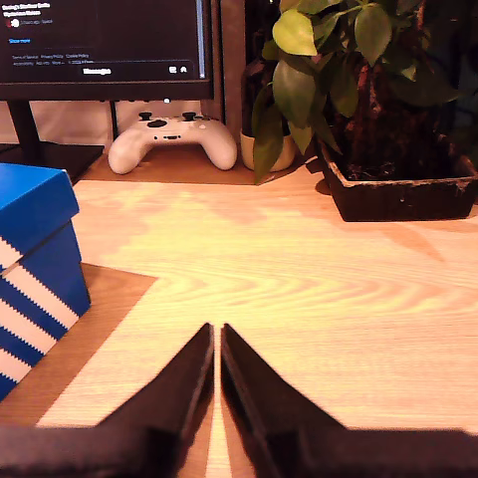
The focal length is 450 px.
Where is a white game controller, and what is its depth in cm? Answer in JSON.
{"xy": [188, 129], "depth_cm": 56.4}
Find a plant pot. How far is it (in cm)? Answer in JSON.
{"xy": [423, 199], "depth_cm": 41.6}
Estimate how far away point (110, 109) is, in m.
0.631
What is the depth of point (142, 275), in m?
0.383
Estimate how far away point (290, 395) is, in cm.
8.9
